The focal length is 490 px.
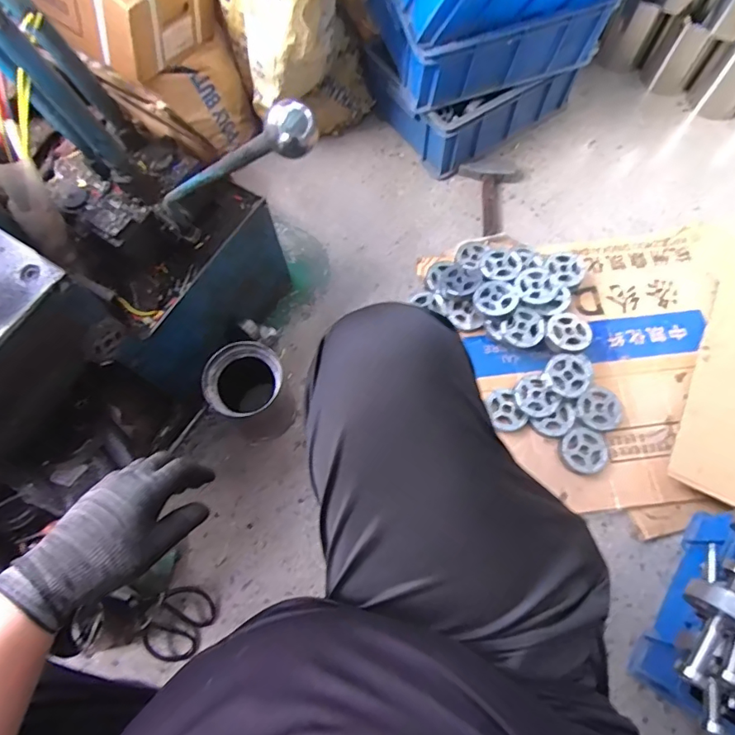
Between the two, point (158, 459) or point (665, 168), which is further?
point (665, 168)

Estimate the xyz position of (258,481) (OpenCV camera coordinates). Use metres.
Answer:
(-0.194, 0.202, 0.871)

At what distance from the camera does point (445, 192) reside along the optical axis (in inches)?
42.95

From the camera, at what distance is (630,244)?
1018 millimetres

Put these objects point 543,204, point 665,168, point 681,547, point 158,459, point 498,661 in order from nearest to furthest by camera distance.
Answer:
point 498,661 → point 158,459 → point 681,547 → point 543,204 → point 665,168

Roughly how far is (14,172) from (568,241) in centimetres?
94.0

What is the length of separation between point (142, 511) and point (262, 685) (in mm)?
186

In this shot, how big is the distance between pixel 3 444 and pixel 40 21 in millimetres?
458

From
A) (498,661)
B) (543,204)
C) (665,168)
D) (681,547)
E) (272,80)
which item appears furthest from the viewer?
(665,168)

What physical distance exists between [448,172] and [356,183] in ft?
0.680

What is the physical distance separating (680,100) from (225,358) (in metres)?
1.226

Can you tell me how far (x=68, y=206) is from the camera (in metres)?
0.634

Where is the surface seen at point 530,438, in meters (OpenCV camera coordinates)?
(0.292, 0.128, 0.883)

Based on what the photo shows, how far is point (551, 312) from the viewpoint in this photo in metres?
0.897

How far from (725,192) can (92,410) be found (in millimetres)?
1491

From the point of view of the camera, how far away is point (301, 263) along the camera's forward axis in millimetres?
1023

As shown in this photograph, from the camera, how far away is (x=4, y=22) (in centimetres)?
46.5

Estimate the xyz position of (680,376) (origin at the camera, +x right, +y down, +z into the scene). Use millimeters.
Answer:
(576, 16, 907)

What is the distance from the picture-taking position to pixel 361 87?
1118mm

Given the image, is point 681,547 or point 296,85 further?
point 296,85

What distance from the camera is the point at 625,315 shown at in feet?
3.157

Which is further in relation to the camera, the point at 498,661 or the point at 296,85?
the point at 296,85

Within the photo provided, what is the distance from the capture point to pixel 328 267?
40.47 inches
